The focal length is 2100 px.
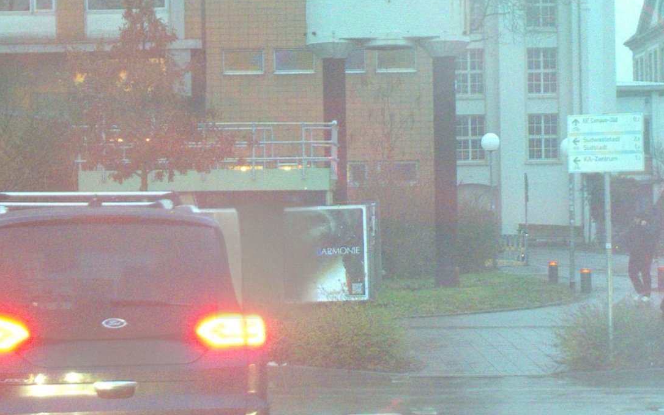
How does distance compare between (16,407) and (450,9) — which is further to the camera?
(450,9)

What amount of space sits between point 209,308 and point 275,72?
2231 inches

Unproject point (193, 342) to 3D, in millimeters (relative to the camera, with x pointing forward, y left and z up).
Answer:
(10494, 696, -670)

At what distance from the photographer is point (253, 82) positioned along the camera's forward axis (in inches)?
2633

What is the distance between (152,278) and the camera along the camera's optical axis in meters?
10.4

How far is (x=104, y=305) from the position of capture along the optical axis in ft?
34.2

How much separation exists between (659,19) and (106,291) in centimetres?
389

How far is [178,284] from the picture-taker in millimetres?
10497

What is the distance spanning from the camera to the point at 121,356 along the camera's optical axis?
10.4m

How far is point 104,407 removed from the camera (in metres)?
10.4

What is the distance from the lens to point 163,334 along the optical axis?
10.4 metres

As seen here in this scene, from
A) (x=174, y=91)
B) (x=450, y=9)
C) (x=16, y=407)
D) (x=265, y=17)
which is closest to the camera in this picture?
(x=16, y=407)

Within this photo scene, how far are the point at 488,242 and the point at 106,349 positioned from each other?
42.2 m

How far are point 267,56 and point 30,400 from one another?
56920mm

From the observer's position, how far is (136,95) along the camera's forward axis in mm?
28461

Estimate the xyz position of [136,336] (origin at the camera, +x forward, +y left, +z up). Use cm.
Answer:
(1043, 97, -64)

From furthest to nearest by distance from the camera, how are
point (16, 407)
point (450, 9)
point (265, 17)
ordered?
point (265, 17), point (450, 9), point (16, 407)

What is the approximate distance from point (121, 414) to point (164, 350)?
38cm

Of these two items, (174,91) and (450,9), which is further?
(450,9)

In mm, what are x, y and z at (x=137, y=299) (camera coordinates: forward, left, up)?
(10476, 973, -458)

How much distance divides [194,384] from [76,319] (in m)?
0.67

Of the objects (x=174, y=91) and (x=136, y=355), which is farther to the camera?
(x=174, y=91)

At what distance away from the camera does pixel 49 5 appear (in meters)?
67.0
